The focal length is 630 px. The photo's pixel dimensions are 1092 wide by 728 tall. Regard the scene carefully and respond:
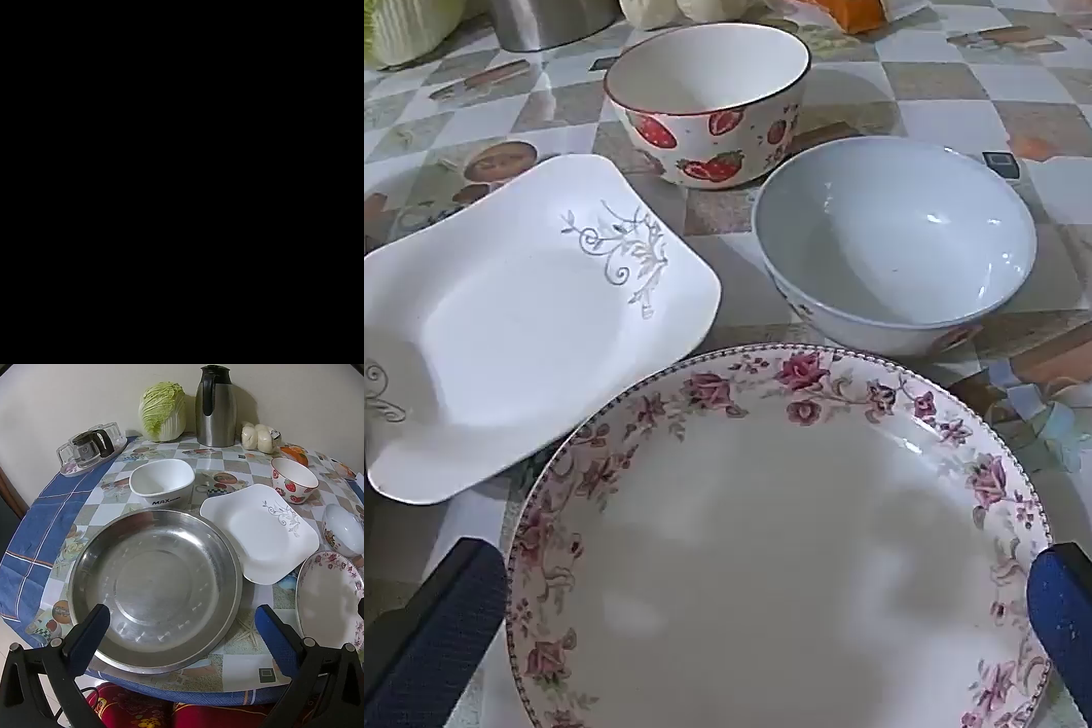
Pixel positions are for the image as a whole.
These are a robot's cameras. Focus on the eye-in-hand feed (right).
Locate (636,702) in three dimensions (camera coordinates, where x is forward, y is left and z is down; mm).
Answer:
(184, 31, 110)

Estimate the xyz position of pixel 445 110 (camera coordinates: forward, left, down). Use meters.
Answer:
(0.449, 0.232, -0.205)

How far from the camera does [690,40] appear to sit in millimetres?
351

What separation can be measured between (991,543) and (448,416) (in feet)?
0.751

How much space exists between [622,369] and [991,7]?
48.1 cm

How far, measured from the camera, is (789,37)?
1.086 ft

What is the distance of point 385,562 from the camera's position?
22.8cm

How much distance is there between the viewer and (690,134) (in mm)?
296

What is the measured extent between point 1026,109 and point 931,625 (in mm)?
342

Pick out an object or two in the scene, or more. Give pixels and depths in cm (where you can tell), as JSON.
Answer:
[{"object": "flowered round plate", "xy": [783, 600], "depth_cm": 20.3}, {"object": "pale round bowl", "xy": [895, 246], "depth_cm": 27.8}, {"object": "strawberry bowl", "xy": [708, 102]}, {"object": "square white plate", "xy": [524, 324], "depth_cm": 29.2}]

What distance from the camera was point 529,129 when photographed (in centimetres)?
40.5

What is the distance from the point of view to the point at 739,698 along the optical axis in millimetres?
184

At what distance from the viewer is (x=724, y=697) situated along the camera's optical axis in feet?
0.604

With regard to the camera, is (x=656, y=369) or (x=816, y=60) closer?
(x=656, y=369)

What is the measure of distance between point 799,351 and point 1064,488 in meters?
0.118

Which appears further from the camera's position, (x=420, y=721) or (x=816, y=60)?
(x=816, y=60)

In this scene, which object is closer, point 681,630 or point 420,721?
point 420,721

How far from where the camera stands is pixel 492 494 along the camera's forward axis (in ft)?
0.799
